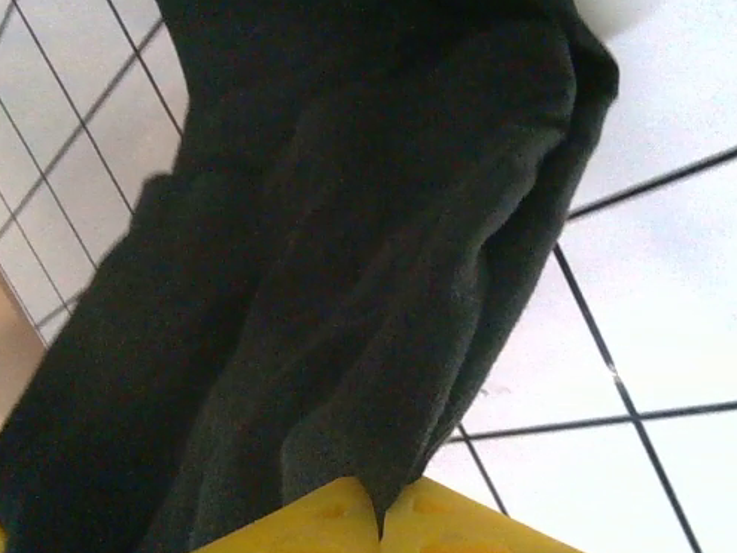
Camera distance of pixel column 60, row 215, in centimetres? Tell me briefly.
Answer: About 52.3 centimetres from the camera.
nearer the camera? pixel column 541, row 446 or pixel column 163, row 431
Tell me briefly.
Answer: Pixel column 163, row 431, by the look of it.
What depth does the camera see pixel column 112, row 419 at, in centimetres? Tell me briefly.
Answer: Estimated at 20.3 centimetres.
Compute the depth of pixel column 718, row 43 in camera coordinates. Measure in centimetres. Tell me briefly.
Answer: About 20.2 centimetres.
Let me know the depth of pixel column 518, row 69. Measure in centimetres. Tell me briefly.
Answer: It's 19.7 centimetres away.
